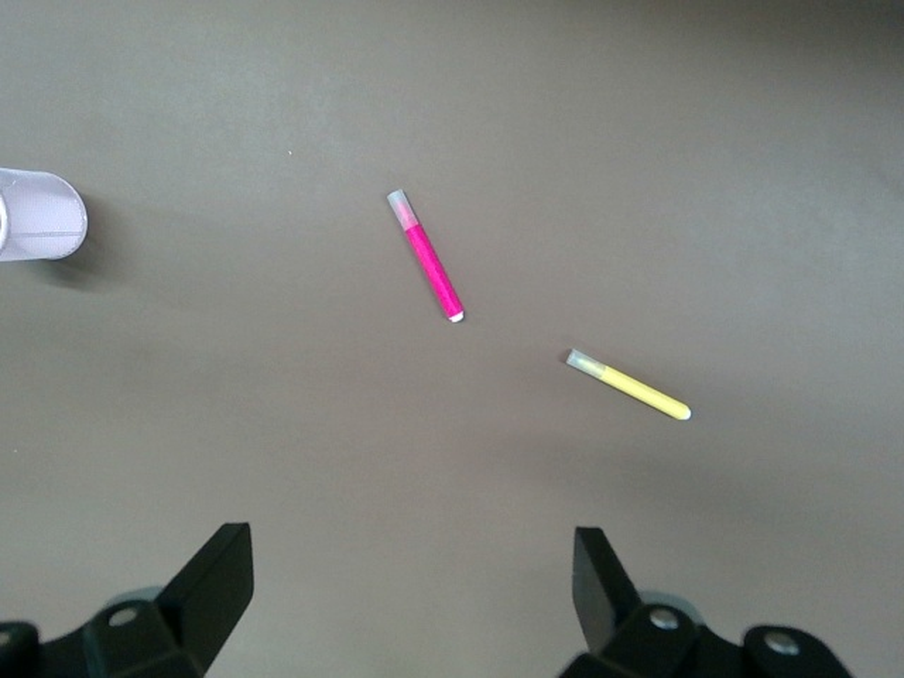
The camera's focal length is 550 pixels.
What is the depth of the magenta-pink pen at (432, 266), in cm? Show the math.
True size ≈ 13.3 cm
Opposite edges: (394, 191), (459, 320)
Apparent size = sqrt((459 - 394)^2 + (320 - 191)^2) = 144 px
Depth = focal length * true size / apparent size = 550 * 13.3 / 144 = 50.8 cm
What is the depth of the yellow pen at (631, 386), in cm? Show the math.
True size ≈ 13.3 cm
Opposite edges: (570, 356), (690, 416)
Apparent size = sqrt((690 - 570)^2 + (416 - 356)^2) = 134 px
Depth = focal length * true size / apparent size = 550 * 13.3 / 134 = 54.6 cm
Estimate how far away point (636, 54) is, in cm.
47.8
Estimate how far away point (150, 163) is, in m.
0.511
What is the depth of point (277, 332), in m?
0.539
